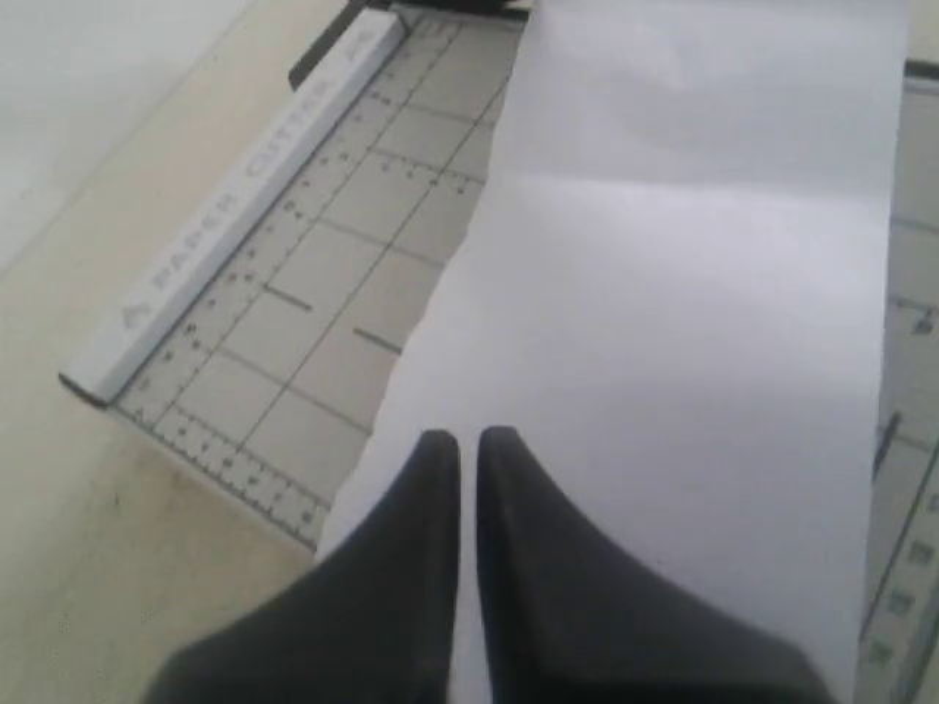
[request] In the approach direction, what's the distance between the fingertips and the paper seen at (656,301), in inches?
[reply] 2.4 in
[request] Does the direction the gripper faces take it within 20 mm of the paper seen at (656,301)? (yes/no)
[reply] no
